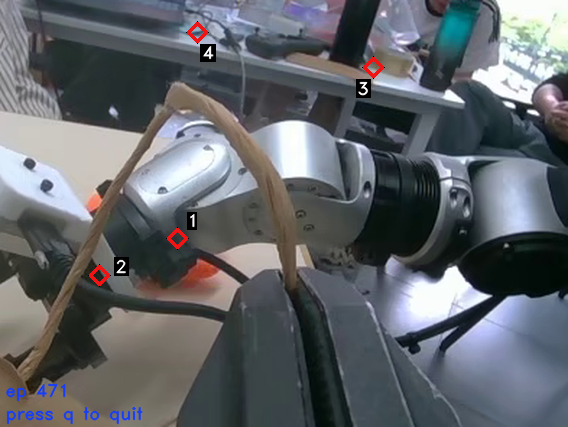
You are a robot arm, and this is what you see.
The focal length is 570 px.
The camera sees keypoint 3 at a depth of 128.3 cm.
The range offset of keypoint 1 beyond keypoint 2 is 4.4 cm.
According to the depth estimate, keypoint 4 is 116.0 cm from the camera.
